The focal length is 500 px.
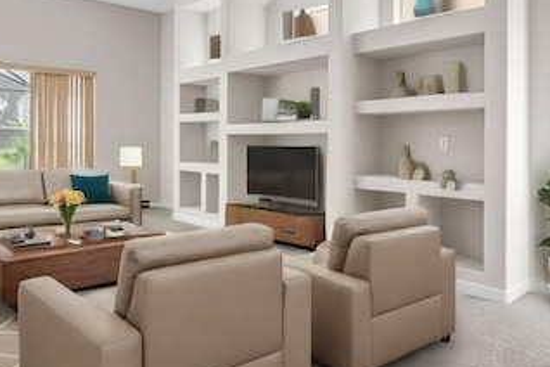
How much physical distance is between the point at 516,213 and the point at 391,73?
183 centimetres

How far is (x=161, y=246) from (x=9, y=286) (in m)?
2.20

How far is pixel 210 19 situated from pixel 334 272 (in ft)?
18.8

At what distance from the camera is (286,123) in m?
5.58

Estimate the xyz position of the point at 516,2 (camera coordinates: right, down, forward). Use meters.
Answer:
(1.86, -1.43, 4.02)

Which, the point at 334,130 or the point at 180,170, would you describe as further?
the point at 180,170

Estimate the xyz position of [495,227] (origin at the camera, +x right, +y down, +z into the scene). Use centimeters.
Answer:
(165, 31, 408)

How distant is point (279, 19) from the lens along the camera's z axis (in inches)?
250

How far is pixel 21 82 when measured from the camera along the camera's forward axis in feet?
22.1

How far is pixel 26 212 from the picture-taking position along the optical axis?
5.26 meters

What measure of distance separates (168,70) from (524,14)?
5542 millimetres

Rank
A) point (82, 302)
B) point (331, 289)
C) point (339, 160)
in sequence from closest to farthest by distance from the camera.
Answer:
point (82, 302), point (331, 289), point (339, 160)

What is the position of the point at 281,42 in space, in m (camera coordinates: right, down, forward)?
(0.06, -1.75, 6.08)

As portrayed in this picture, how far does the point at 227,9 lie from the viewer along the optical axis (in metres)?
5.99

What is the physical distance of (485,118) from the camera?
4.11 metres

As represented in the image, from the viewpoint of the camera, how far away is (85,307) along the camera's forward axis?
185 centimetres

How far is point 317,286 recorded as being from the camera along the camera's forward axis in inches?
105

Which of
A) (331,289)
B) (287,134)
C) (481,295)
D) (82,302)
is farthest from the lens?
(287,134)

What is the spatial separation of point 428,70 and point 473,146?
2.79 ft

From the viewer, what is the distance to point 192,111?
748 cm

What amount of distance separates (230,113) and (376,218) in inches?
150

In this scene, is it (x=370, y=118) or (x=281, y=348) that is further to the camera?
(x=370, y=118)

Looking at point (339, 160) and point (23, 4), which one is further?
point (23, 4)
